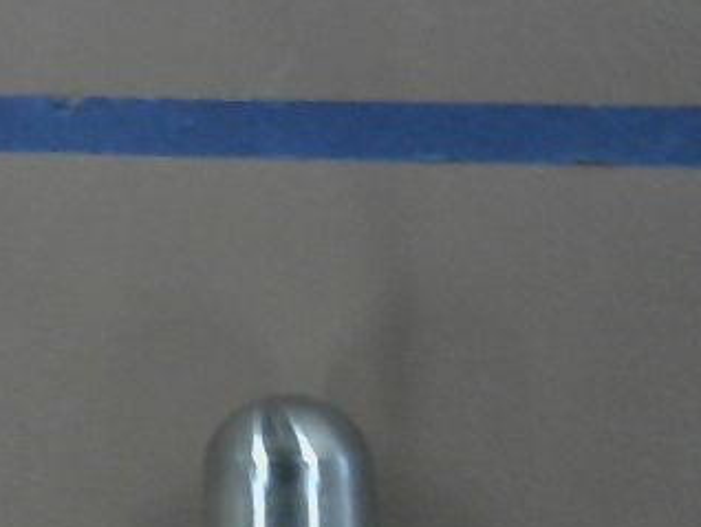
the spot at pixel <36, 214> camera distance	169 mm
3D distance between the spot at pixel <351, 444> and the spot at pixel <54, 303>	55 mm
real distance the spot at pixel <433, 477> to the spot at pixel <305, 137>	59 mm
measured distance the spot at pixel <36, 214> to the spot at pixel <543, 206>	83 mm
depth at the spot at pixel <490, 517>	167 mm
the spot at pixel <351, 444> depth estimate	155 mm
